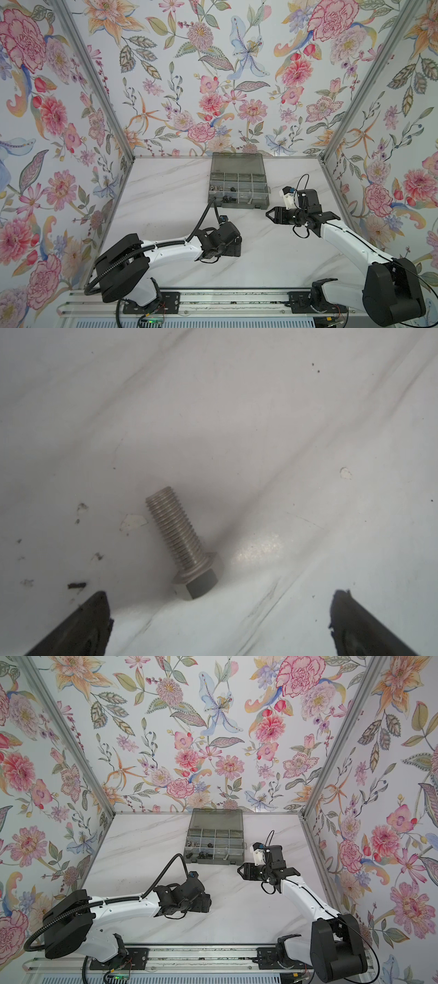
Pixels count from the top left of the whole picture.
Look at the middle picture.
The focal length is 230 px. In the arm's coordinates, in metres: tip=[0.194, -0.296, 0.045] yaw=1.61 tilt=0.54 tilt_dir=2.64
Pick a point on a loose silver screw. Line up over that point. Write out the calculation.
Loose silver screw: at (176, 536)
Going straight down, the gripper lands at: (210, 589)
Offset right in the image ≈ -0.014 m
Offset up in the image ≈ 0.022 m
Image right, in the arm's axes = (cos(yaw), sin(yaw)) = (cos(1.61), sin(1.61)) = (-0.039, 0.999)
Image up, in the arm's axes = (-sin(yaw), cos(yaw)) = (-0.999, -0.039)
Move = offset right · image right + offset up · image up = -0.014 · (-0.039, 0.999) + 0.022 · (-0.999, -0.039) = (-0.021, -0.015) m
Goal = tip + move = (0.194, -0.296) + (-0.021, -0.015) = (0.173, -0.311) m
Distance to move = √((-0.021)² + (-0.015)²) = 0.026 m
Lined up already (within 0.02 m)? 0.026 ≥ 0.02, so no
